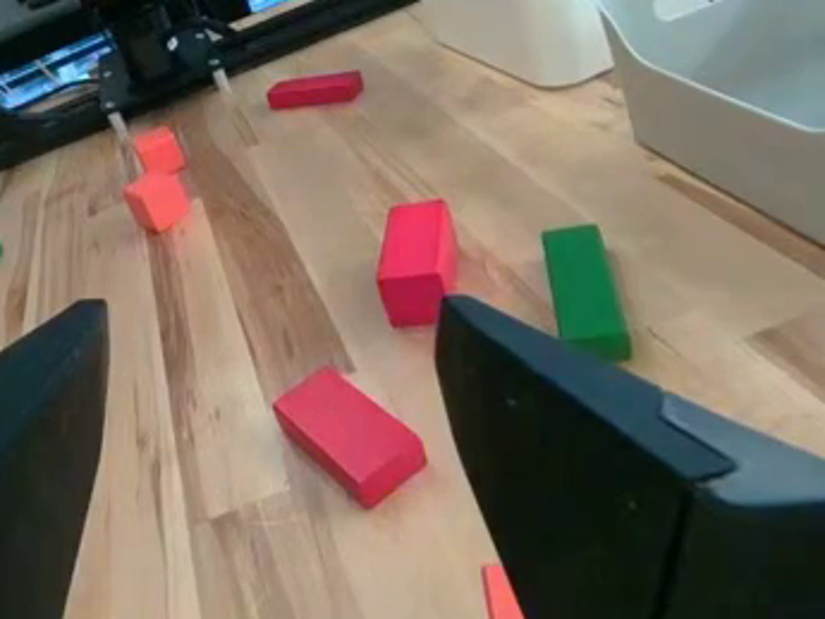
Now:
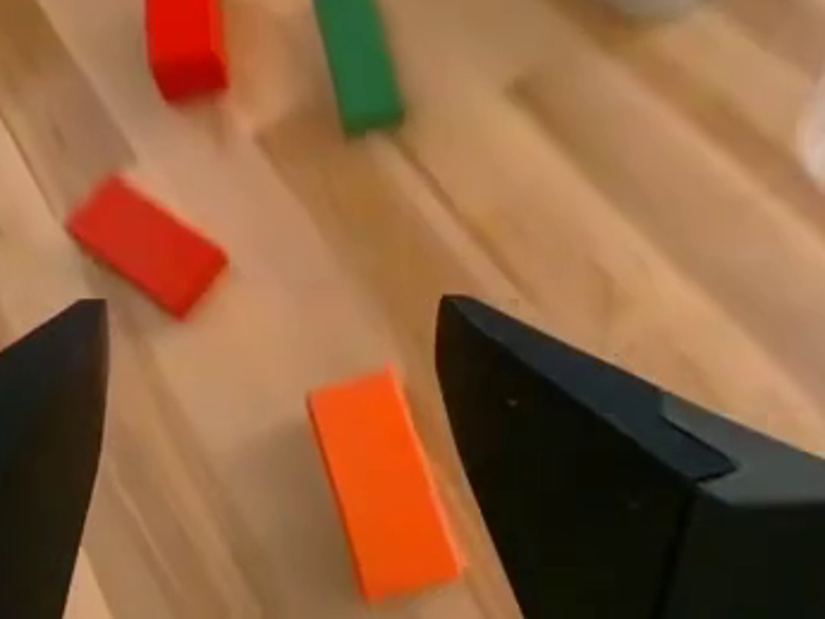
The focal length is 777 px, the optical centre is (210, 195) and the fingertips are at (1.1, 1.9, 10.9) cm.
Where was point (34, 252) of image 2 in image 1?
[241, 431]
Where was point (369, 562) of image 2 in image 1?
out of view
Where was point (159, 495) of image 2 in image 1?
out of view
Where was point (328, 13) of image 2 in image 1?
[555, 256]
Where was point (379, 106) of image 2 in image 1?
[598, 332]
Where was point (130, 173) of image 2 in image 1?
[344, 374]
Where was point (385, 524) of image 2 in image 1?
out of view
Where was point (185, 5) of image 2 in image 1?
[417, 237]
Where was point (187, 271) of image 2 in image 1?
[380, 452]
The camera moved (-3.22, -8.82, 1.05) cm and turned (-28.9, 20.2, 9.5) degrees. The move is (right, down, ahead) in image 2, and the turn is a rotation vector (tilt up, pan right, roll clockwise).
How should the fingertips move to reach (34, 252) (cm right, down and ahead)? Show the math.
Match in image 1: (241, 431)
Lens distortion: small
Without the rotation = (241, 431) rotated by (28.9, -20.2, -9.5) degrees = (-37, 44)
Disparity in y = 44 - 252 = -208 px
Pixels from centre = 44 - 195 = -151 px
Depth = (focal length × move down - pixels from centre × move ahead) / disparity = (777 × (-8.82) - (-151) × 1.05) / (-208) = (-6853.14 - (-158.55)) / (-208) = -6694.59 / (-208) = 32.2 cm
Right of the camera = (x - centre x) × depth / focal length = (34 - 210) × 32.2 / 777 = -7.3 cm
Down from the camera = (y - centre y) × depth / focal length = (252 - 195) × 32.2 / 777 = 2.4 cm
From the fingertips = (right, down, depth) - fingertips = (-7.3, 2.4, 32.2) - (1.1, 1.9, 10.9) = (-8.4, 0.5, 21.3) cm
Between the fingers? no
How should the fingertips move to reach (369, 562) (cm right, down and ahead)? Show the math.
Match in image 1: out of view, so can't triangulate
Depth ≈ 21.5 cm
Right of the camera = (x - centre x) × depth / focal length = (369 - 210) × 21.5 / 777 = 4.4 cm
Down from the camera = (y - centre y) × depth / focal length = (562 - 195) × 21.5 / 777 = 10.2 cm
From the fingertips = (right, down, depth) - fingertips = (4.4, 10.2, 21.5) - (1.1, 1.9, 10.9) = (3.3, 8.3, 10.6) cm
Between the fingers? no
